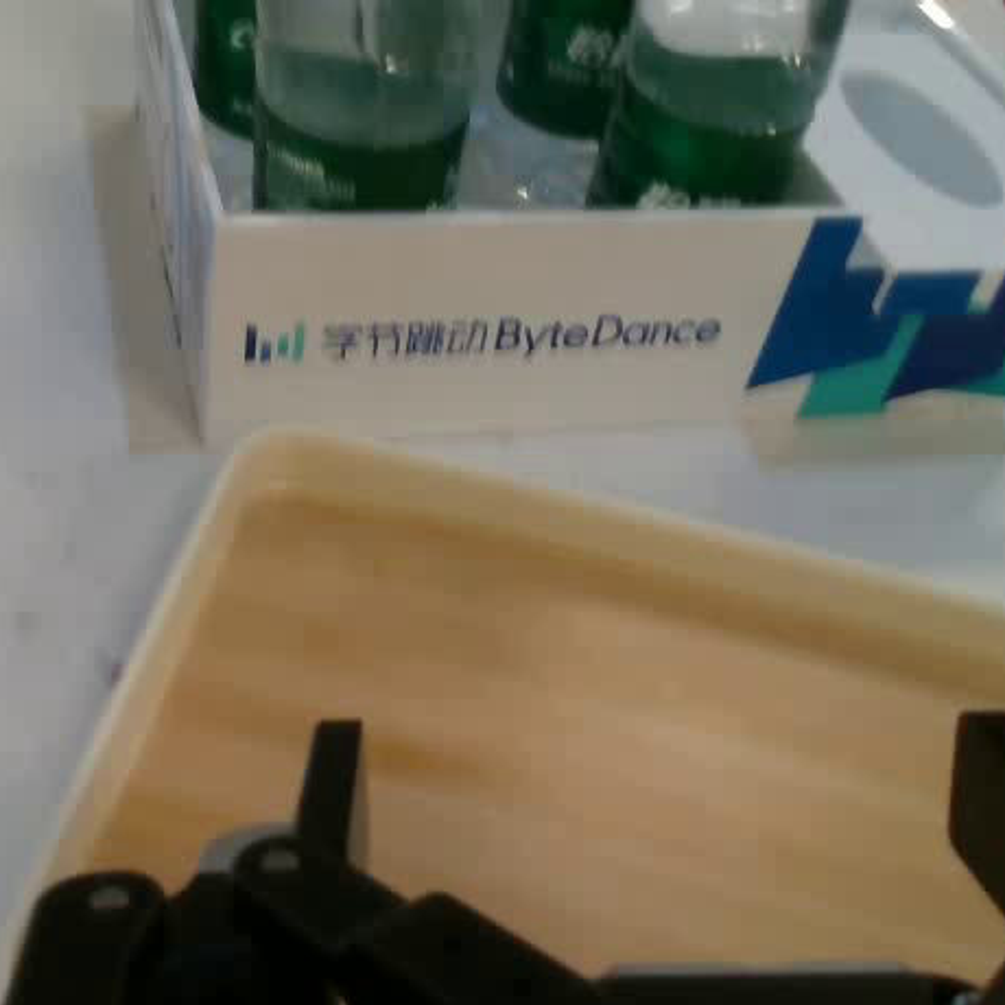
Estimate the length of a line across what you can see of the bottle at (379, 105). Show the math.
Real span: about 5.8 cm
Opposite edges: (254, 105), (470, 105)
Span in pixels = 470 - 254 = 216 px
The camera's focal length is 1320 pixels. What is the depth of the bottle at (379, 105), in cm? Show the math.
Depth = focal length * real span / span in pixels = 1320 * 5.8 / 216 = 35.4 cm
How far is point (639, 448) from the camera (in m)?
0.433
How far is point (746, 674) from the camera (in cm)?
36.8
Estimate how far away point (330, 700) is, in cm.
34.3
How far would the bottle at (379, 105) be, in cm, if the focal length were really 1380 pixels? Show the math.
Depth = focal length * real span / span in pixels = 1380 * 5.8 / 216 = 37.1 cm
